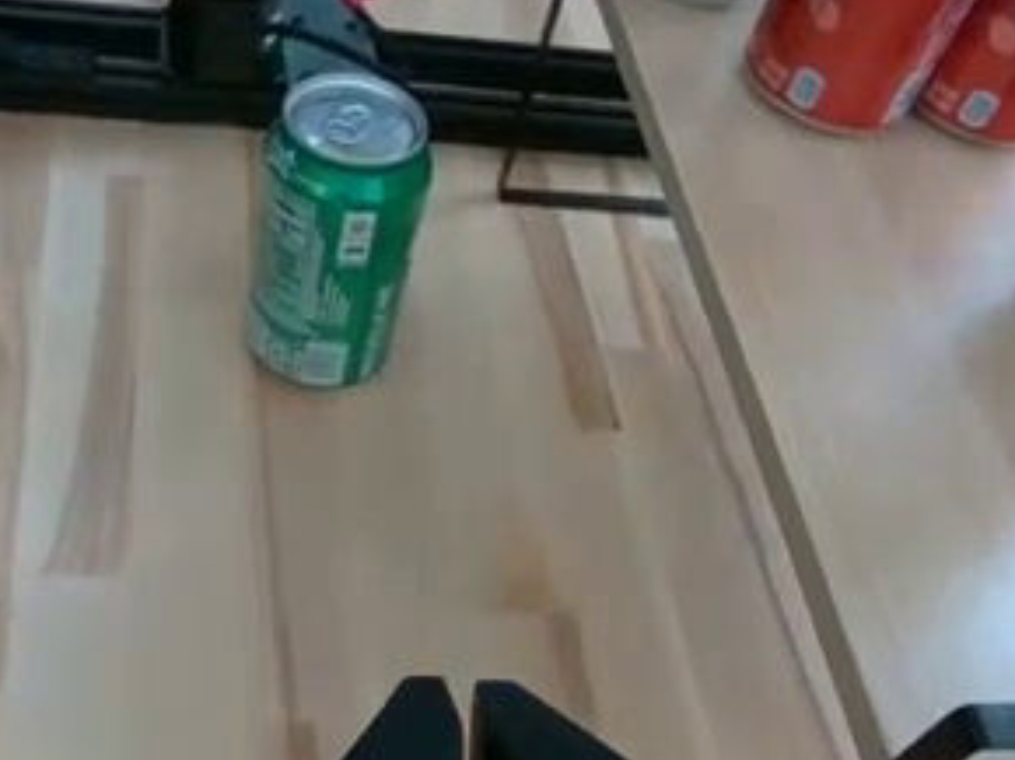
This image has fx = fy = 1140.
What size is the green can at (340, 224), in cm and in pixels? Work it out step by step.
True size ≈ 12.7 cm
Edge pixels: (325, 388), (355, 74)
Apparent size = √((355 − 325)² + (388 − 74)²) = 315 px
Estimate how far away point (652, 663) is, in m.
0.452
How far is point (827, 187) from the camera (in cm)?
40.4
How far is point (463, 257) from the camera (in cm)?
57.4
